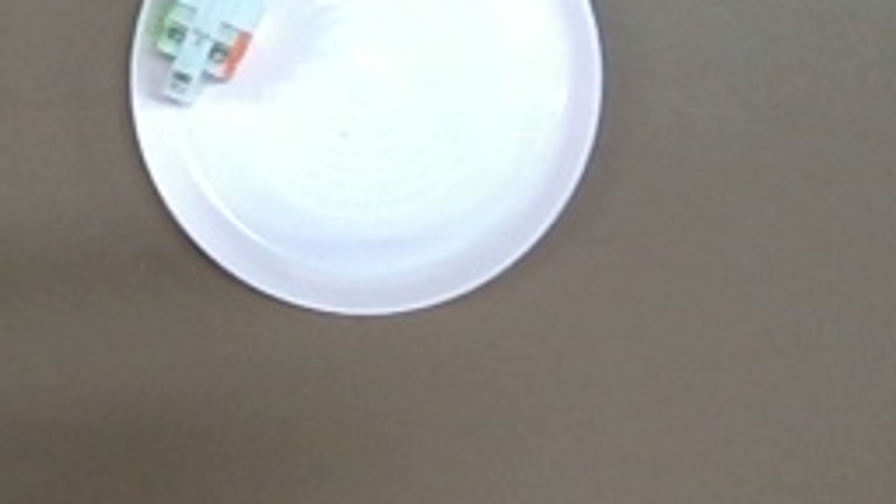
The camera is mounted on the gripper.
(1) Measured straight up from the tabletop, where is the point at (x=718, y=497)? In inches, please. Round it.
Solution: It's 0 inches up.
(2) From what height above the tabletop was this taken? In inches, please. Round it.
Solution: It's 22 inches up.
